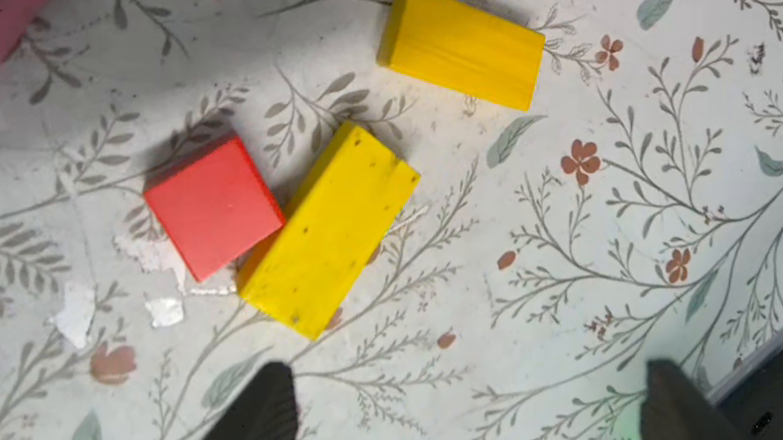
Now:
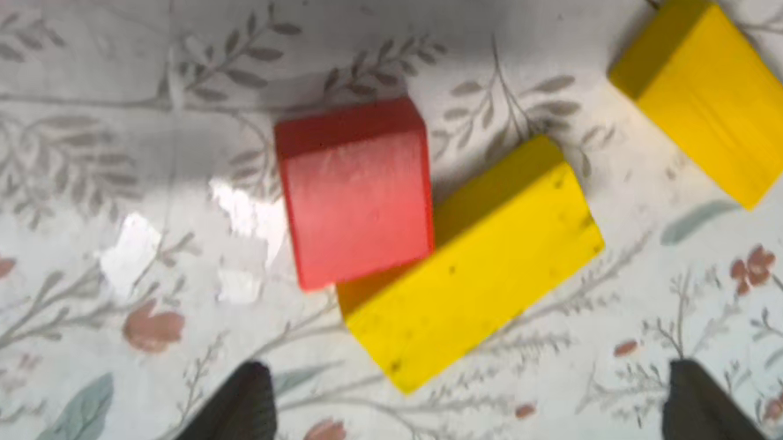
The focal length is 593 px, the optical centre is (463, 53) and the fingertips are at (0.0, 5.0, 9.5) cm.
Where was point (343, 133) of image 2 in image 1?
[191, 170]
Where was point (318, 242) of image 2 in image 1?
[196, 243]
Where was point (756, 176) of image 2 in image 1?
[518, 86]
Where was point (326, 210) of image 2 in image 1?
[199, 226]
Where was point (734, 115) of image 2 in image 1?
[468, 48]
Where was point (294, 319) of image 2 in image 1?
[219, 322]
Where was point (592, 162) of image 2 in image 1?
[399, 126]
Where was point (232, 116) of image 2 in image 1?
[113, 188]
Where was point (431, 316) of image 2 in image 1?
[306, 270]
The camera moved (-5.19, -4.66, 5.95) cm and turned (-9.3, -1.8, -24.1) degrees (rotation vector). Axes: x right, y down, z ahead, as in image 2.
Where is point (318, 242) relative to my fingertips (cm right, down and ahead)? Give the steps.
Match in image 1: (196, 243)
Lens distortion: small
Without the rotation = (196, 243) rotated by (9.3, 1.8, 24.1) degrees = (191, 27)
Parallax in y = 27 - 242 = -215 px
Pixels from centre = 27 - 53 = -26 px
Depth = (focal length * move down - pixels from centre * move ahead) / parallax = (593 * (-4.66) - (-26) * 5.95) / (-215) = (-2763.38 - (-154.7)) / (-215) = -2608.68 / (-215) = 12.1 cm
Right of the camera: about -3.0 cm
Down from the camera: about 3.6 cm
From the fingertips = (right, down, depth) - fingertips = (-3.0, 3.6, 12.1) - (0.0, 5.0, 9.5) = (-3.0, -1.4, 2.6) cm
Between the fingers? no
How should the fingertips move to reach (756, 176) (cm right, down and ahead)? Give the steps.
Match in image 1: (518, 86)
Lens distortion: small
Without the rotation = (518, 86) rotated by (9.3, 1.8, 24.1) degrees = (538, 16)
Parallax in x = 538 - 756 = -218 px
Pixels from centre = 538 - 463 = 75 px
Depth = (focal length * move right - pixels from centre * move ahead) / parallax = (593 * (-5.19) - 75 * 5.95) / (-218) = (-3077.67 - 446.25) / (-218) = -3523.92 / (-218) = 16.2 cm
Right of the camera: about 8.0 cm
Down from the camera: about 3.2 cm
From the fingertips = (right, down, depth) - fingertips = (8.0, 3.2, 16.2) - (0.0, 5.0, 9.5) = (8.0, -1.8, 6.7) cm
Between the fingers? no
